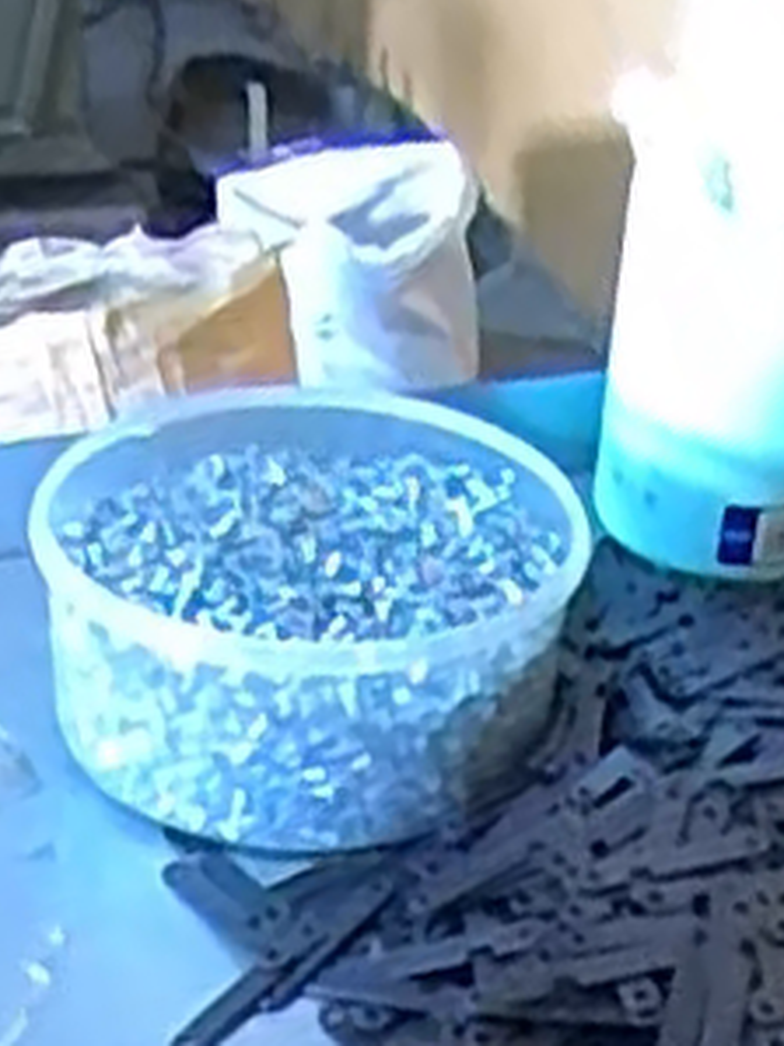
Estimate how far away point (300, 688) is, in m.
0.57
